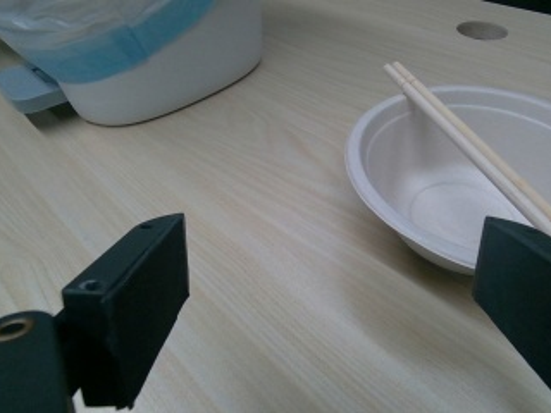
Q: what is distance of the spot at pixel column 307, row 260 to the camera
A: 19.2 cm
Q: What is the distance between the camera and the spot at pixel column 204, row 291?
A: 18.4 cm
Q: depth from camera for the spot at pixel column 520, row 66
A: 31.7 cm
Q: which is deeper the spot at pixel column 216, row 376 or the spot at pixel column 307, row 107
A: the spot at pixel column 307, row 107
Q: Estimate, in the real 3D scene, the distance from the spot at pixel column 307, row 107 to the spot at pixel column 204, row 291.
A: 17.2 cm
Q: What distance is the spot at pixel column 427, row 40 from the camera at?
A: 36.4 cm
